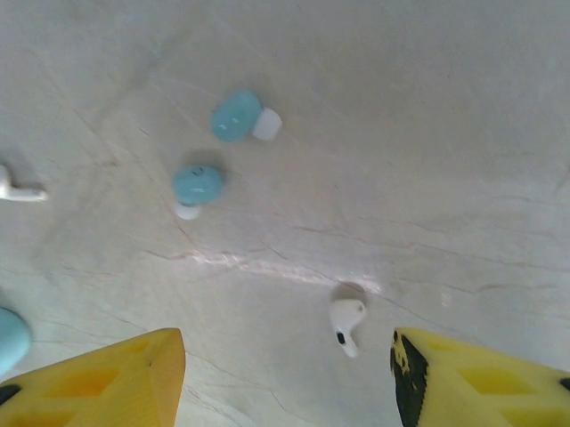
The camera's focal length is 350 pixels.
From the viewpoint of this photo, the white earbud at pixel (346, 321) is 0.162 metres away.
A string stretched from pixel (219, 320) to the white earbud at pixel (346, 321) would measure 0.066 metres.
Along the camera's viewing axis, pixel (512, 263) is 0.139 metres out.
Of pixel (448, 204) and pixel (219, 320), the more distant from the viewpoint is pixel (219, 320).
